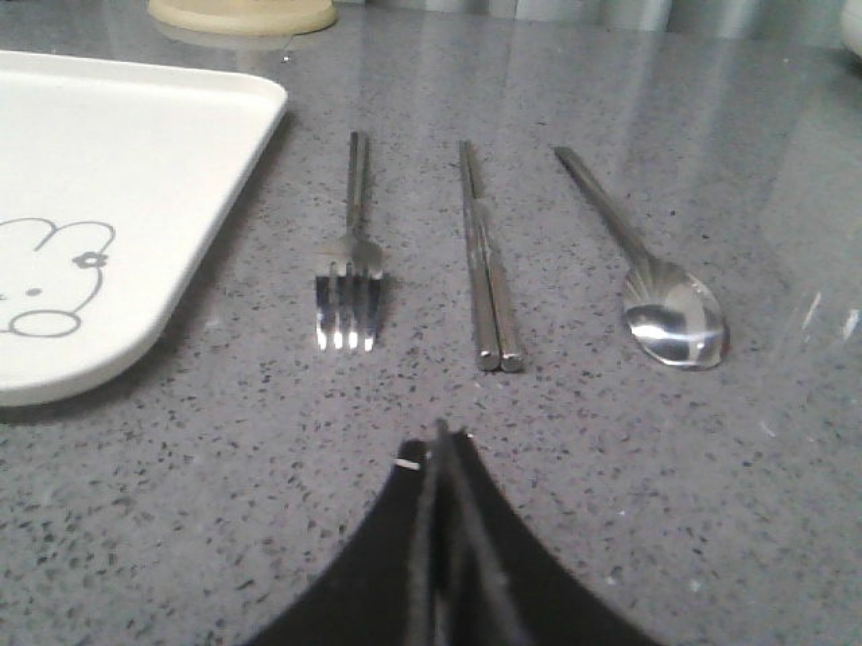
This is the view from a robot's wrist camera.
How much left-right adjustment before the fingers are lined up with the silver fork seen at (348, 263) (cm)? Round it. Tell me briefly.

3 cm to the left, roughly.

How much left-right adjustment before the fingers are lined up with the spoon (cm)? Round it. Tell me briefly.

8 cm to the right, roughly.

How much left-right adjustment before the fingers are lined up with the tray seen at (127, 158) (cm)? Round it. Tell me briefly.

14 cm to the left, roughly.

What is the depth value of the spoon (cm)? Round it. Tell me briefly.

I'd estimate 24 cm.

